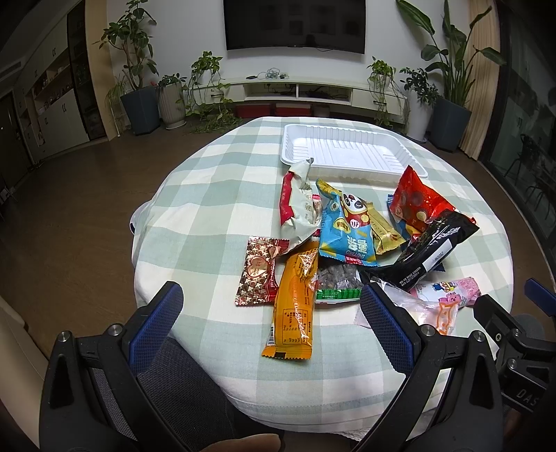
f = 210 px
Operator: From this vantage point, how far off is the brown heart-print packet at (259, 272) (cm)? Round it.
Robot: 21
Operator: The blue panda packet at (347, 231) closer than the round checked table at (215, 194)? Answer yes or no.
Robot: Yes
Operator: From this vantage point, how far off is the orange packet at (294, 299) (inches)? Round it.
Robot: 7
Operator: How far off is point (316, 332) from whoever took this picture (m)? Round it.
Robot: 0.17
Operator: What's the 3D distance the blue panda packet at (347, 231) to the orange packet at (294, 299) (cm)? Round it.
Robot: 9
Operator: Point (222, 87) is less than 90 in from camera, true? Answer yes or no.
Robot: Yes
